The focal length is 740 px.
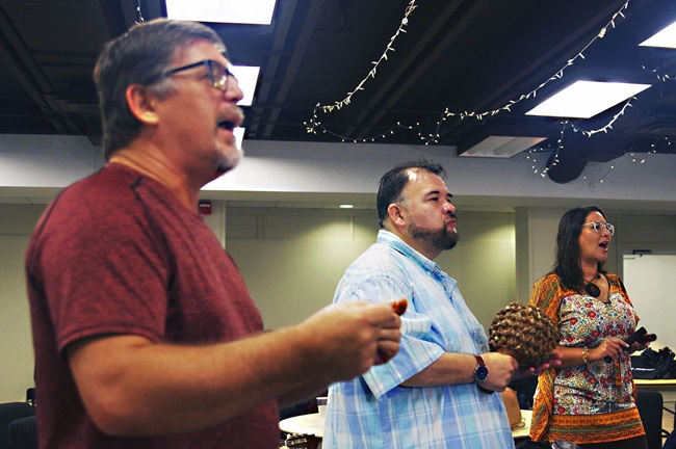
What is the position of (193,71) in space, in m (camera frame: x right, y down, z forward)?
(-0.19, -0.21, 1.00)

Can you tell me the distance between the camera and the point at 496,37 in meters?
4.66

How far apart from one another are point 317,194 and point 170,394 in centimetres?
650

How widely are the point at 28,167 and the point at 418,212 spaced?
17.3 feet

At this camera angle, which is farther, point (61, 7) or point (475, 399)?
point (61, 7)

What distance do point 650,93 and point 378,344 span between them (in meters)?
5.42

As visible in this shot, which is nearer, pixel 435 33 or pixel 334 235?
pixel 435 33

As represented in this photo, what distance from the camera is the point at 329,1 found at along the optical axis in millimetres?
4062

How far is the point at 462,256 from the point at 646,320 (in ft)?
8.68

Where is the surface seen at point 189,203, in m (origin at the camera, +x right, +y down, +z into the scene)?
(-0.21, -0.03, 1.04)

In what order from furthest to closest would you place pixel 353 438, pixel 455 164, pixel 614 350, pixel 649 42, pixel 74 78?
pixel 455 164, pixel 74 78, pixel 649 42, pixel 614 350, pixel 353 438

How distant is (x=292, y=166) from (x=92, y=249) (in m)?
6.29

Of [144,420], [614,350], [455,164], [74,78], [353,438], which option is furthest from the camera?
[455,164]

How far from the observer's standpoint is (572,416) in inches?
115

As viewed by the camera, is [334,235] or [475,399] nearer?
[475,399]

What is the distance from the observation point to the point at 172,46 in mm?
997

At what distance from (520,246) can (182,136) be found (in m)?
8.04

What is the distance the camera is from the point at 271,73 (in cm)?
500

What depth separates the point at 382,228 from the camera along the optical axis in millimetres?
2510

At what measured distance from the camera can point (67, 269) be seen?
31.1 inches

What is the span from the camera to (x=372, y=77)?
5188 mm

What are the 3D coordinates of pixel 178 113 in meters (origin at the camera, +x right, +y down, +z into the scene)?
(-0.21, -0.15, 0.98)

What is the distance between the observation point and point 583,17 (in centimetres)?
386
